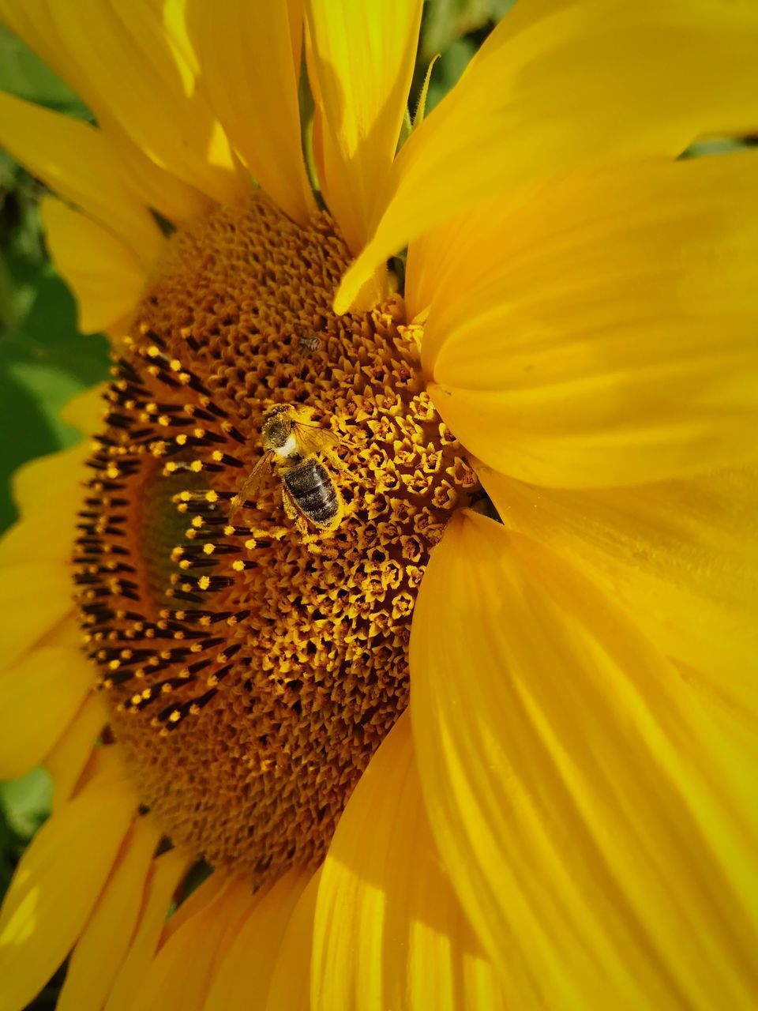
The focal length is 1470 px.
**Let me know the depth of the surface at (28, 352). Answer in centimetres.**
23.1 cm

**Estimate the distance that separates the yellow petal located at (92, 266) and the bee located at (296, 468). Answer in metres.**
0.062 m

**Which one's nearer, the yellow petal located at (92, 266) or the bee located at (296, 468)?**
The bee

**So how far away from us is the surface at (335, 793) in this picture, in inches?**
6.1 in

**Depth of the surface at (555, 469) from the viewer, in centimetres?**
12.0 cm

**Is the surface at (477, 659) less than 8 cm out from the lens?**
No

